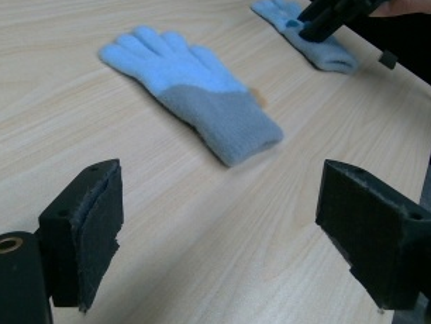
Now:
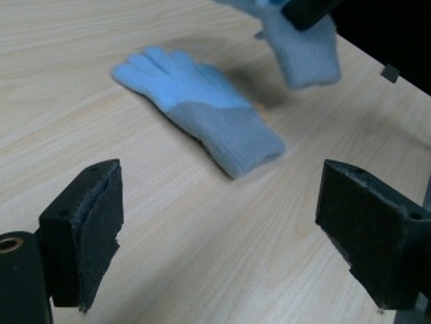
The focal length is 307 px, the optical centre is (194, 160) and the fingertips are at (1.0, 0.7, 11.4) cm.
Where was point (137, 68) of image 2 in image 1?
[126, 49]
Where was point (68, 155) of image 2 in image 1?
[51, 141]
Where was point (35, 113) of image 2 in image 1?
[15, 96]
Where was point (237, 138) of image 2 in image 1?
[233, 125]
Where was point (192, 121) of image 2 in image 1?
[185, 106]
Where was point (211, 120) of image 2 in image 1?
[206, 105]
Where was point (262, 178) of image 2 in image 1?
[259, 165]
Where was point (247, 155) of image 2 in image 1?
[243, 142]
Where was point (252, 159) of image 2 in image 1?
[249, 147]
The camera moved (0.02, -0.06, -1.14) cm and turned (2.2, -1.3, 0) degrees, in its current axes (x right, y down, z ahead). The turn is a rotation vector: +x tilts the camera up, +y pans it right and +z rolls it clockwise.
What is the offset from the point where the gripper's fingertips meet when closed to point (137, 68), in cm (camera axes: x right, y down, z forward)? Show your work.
Match in image 1: (126, 49)
Lens distortion: small
Without the rotation = (126, 49) rotated by (-2.2, 1.3, 0) degrees = (134, 63)
Disparity in y = 63 − 68 = -5 px, too small to triangulate
Estimated depth ≈ 23.2 cm
Right of the camera = (x − centre x) × depth / focal length = (137 − 194) × 23.2 / 307 = -4.3 cm
Down from the camera = (y − centre y) × depth / focal length = (68 − 160) × 23.2 / 307 = -7.0 cm
From the fingertips = (right, down, depth) − fingertips = (-4.3, -7.0, 23.2) − (1.0, 0.7, 11.4) = (-5.3, -7.7, 11.8) cm
Between the fingers? no
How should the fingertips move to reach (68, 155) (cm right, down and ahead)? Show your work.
Match in image 1: (51, 141)
Lens distortion: small
Without the rotation = (51, 141) rotated by (-2.2, 1.3, 0) degrees = (60, 153)
Disparity in x = 60 − 68 = -8 px, too small to triangulate
Estimated depth ≈ 17.3 cm
Right of the camera = (x − centre x) × depth / focal length = (68 − 194) × 17.3 / 307 = -7.1 cm
Down from the camera = (y − centre y) × depth / focal length = (155 − 160) × 17.3 / 307 = -0.3 cm
From the fingertips = (right, down, depth) − fingertips = (-7.1, -0.3, 17.3) − (1.0, 0.7, 11.4) = (-8.1, -1.0, 5.9) cm
Between the fingers? no
